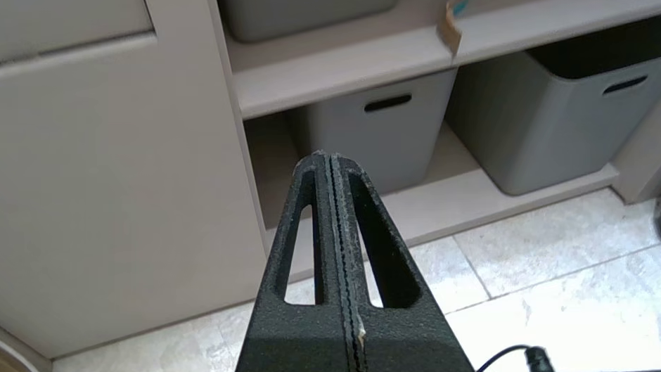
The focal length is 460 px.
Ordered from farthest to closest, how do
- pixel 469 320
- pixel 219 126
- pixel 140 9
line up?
pixel 469 320 > pixel 219 126 > pixel 140 9

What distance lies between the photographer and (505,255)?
915 mm

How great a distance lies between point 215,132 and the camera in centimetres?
51.2

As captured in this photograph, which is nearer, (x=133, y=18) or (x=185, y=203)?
(x=133, y=18)

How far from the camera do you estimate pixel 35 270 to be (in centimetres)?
57.7

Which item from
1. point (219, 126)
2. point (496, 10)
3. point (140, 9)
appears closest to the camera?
point (140, 9)

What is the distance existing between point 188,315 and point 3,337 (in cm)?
28.2

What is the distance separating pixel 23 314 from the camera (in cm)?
63.8

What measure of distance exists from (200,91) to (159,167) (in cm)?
11.5

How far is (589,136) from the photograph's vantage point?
851 millimetres

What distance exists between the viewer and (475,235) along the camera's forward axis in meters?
0.944

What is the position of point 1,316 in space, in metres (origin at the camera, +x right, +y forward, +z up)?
(-0.477, 0.624, -0.188)

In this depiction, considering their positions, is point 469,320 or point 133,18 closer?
point 133,18

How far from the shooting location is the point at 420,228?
35.68 inches

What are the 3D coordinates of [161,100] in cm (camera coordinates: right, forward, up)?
(-17.3, 45.5, 8.7)

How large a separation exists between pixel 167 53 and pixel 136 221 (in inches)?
9.85

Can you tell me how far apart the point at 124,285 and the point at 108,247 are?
0.102 metres

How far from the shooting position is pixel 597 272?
35.19 inches

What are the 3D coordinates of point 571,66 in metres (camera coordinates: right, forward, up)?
(0.478, 0.976, 0.241)

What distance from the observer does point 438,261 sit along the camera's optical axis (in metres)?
0.906

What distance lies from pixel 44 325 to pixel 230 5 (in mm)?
557

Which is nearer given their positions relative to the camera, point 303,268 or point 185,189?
point 185,189

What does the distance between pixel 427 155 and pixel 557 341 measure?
15.19 inches
